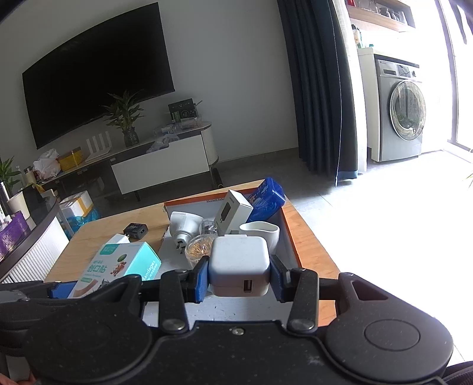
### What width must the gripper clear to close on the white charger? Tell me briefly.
Maybe 3.2 cm.

